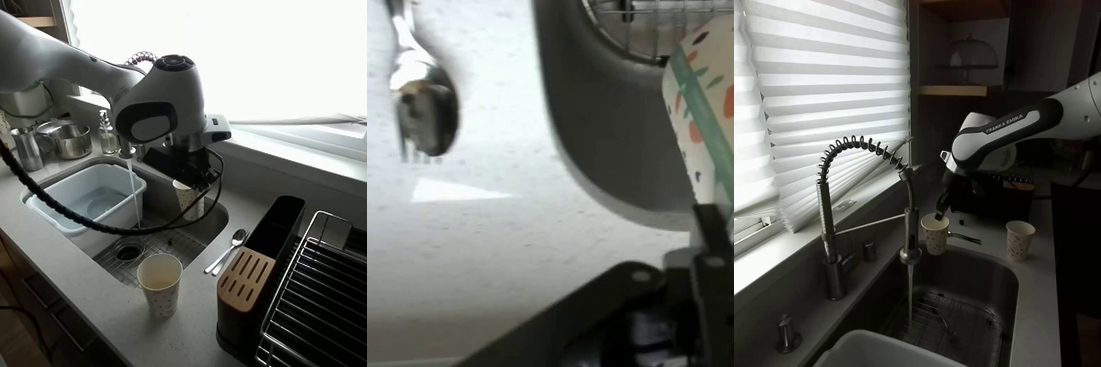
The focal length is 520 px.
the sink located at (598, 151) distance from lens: 37.3cm
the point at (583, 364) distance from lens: 10.1cm
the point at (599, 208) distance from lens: 33.4cm
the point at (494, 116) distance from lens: 29.1cm
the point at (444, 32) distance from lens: 26.1cm
